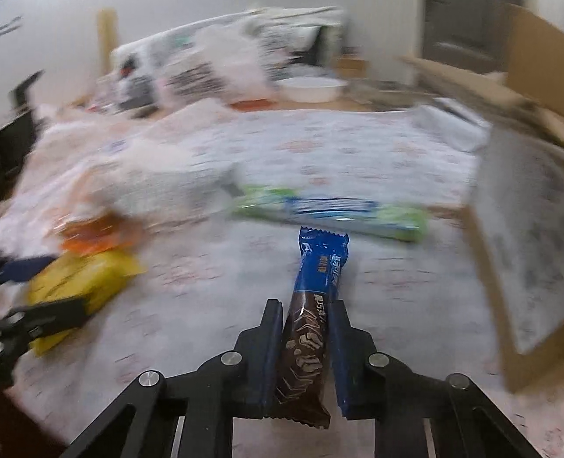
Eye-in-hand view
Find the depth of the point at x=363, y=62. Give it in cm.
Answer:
86.3
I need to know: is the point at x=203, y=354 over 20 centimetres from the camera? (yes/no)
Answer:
no
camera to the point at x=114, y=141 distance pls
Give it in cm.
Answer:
43.2
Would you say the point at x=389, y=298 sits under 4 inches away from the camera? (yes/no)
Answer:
no
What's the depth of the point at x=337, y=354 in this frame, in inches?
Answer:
3.3
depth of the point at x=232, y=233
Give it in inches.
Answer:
7.7
